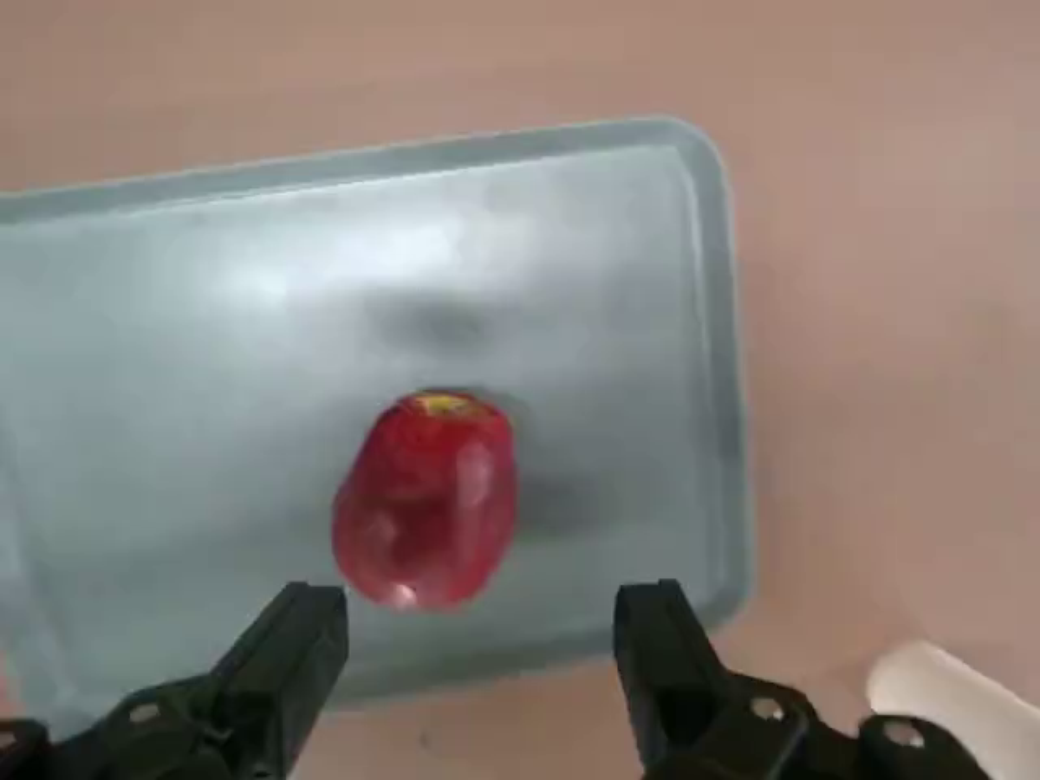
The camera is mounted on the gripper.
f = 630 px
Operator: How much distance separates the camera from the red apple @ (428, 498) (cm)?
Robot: 23.8
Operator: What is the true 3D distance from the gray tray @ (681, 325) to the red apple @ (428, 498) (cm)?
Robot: 14.5
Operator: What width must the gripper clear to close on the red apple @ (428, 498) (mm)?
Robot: 71
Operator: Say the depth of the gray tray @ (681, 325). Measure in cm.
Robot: 29.8
